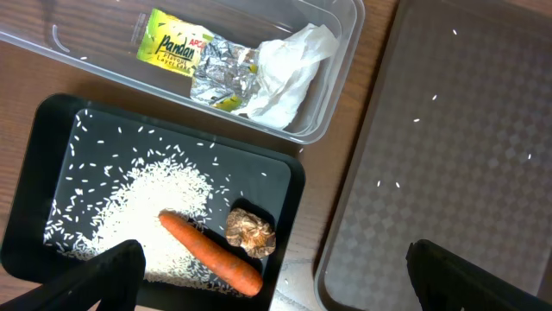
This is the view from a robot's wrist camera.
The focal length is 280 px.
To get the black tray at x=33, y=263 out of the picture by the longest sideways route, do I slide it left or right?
Right.
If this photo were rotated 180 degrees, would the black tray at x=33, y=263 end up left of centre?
No.
